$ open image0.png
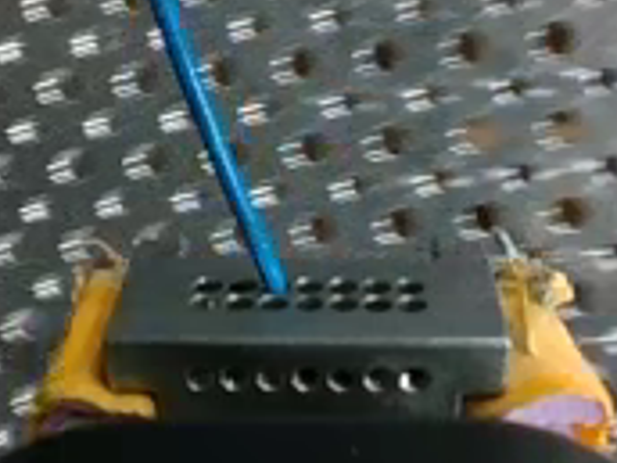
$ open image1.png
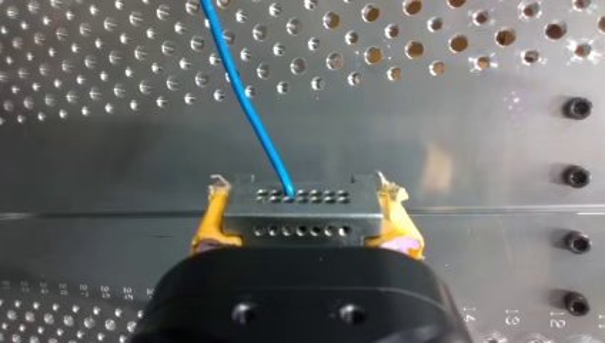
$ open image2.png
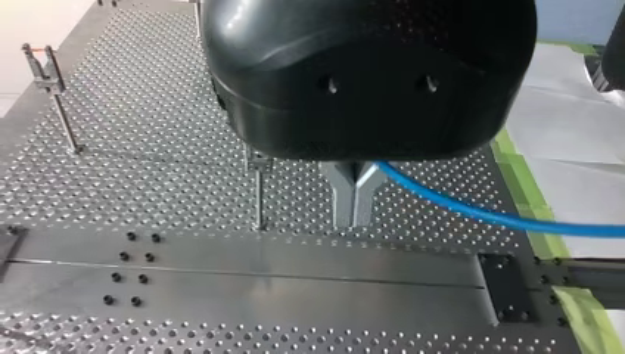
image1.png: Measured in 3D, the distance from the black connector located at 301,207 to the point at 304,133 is 125 millimeters.
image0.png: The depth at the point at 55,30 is 269 millimeters.
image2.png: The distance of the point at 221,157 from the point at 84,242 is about 224 millimeters.
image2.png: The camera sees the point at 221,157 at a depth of 688 millimeters.
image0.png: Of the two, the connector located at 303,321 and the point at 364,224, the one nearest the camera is the connector located at 303,321.
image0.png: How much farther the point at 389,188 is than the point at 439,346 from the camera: 149 millimeters.
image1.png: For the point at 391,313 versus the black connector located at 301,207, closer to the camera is the point at 391,313.
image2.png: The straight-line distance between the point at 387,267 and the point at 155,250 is 293 millimeters.
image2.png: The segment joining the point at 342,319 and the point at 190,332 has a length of 170 millimeters.
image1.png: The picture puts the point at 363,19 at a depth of 214 millimeters.
